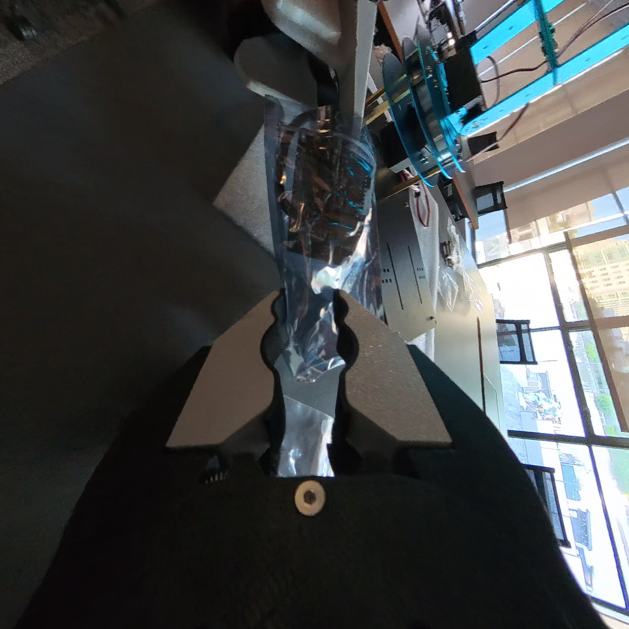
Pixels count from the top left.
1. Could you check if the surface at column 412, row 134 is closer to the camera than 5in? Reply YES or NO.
NO
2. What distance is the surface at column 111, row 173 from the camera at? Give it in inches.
approx. 4in
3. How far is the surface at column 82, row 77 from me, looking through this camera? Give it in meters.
approx. 0.10m
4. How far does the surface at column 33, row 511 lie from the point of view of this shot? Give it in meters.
approx. 0.08m
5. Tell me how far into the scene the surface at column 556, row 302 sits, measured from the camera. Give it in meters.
approx. 3.23m
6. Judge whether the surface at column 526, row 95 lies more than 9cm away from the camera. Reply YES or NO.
YES
